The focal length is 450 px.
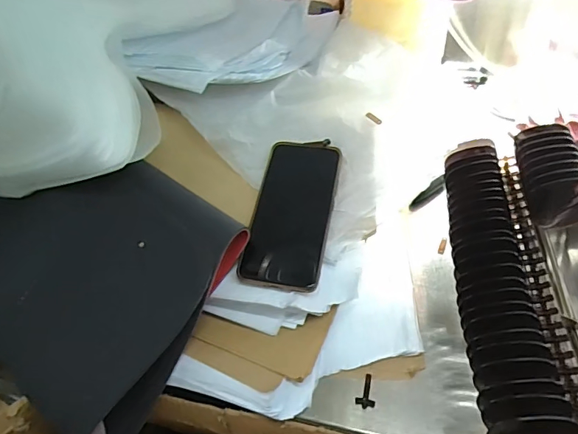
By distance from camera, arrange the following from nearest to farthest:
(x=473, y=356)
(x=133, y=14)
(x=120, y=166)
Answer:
1. (x=473, y=356)
2. (x=120, y=166)
3. (x=133, y=14)

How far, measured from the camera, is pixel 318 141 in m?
0.482

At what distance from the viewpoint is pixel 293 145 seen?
483 millimetres

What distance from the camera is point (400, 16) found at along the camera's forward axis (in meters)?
0.571

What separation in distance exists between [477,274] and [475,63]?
47.7 cm

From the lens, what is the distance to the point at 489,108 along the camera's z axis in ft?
2.223

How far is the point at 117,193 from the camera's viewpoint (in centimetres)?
44.8

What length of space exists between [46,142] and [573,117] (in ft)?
2.109

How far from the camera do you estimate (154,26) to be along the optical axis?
525 mm

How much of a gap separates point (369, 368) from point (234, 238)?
169 mm

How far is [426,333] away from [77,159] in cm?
42.3

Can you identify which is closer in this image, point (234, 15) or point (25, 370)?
point (25, 370)

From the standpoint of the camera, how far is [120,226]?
0.441 meters

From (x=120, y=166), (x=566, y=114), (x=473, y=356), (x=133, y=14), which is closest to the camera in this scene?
(x=473, y=356)

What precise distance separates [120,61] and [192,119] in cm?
9.2

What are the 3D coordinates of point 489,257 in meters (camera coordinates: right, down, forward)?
(0.176, 0.035, 0.389)

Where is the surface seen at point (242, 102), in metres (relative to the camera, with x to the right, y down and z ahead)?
(-0.051, -0.127, 0.494)

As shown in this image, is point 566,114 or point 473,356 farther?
point 566,114

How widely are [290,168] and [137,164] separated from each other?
0.519ft

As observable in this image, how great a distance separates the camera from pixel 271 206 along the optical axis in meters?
0.454

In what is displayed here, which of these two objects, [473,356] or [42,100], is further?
[42,100]

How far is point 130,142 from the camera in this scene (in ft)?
1.501

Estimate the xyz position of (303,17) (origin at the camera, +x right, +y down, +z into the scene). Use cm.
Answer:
(2.1, -28.5, 63.9)
